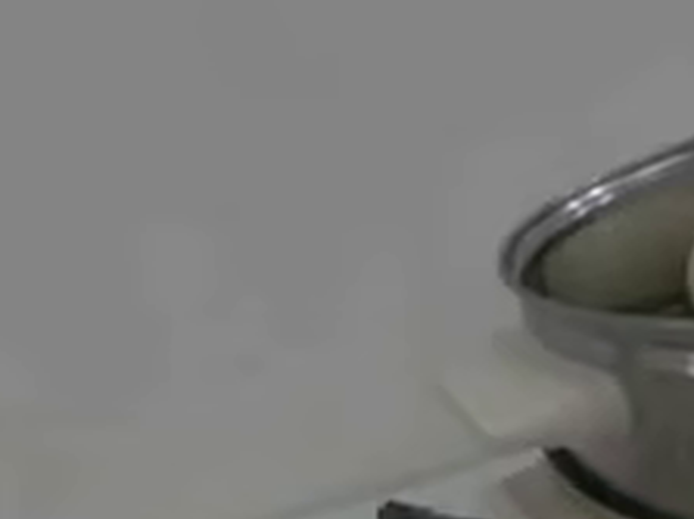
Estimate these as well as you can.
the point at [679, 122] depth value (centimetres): 73.2
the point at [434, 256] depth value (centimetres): 72.5
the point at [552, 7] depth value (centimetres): 70.5
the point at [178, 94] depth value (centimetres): 67.9
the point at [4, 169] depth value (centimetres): 67.0
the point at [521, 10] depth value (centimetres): 70.2
